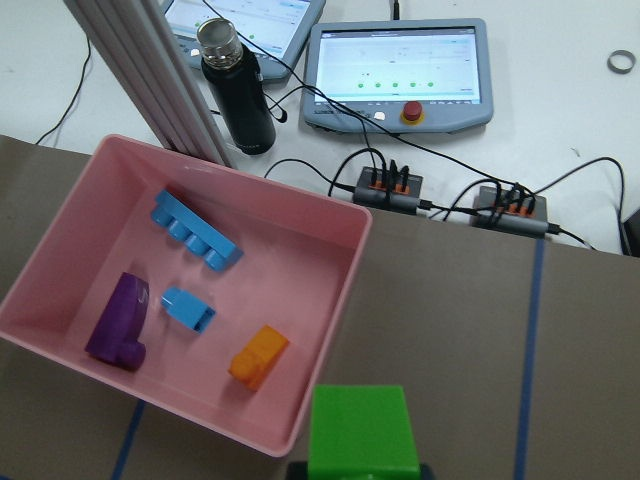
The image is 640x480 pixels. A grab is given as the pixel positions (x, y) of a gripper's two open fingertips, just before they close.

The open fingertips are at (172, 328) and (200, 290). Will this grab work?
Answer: Yes

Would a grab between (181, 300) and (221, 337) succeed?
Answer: No

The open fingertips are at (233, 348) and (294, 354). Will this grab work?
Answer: Yes

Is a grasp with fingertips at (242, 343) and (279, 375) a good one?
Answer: Yes

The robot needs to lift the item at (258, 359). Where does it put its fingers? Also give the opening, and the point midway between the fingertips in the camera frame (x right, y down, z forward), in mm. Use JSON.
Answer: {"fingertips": [[243, 343], [279, 372]], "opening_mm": 52, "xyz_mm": [-66, 131, 507]}

